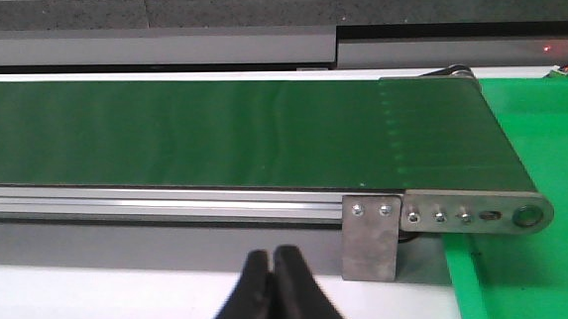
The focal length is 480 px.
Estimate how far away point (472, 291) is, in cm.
26.1
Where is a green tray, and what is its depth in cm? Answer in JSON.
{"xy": [522, 287], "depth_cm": 30.0}
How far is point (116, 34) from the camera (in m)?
0.609
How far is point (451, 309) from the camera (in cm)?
29.5
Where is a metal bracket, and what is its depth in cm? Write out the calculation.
Location: (370, 216)
Endpoints: (343, 238), (397, 238)
Apparent size = 397 − 343 = 54 px
Real size ≈ 3.2 cm
Depth = focal length × real size / apparent size = 480 × 3.2 / 54 = 28.4 cm
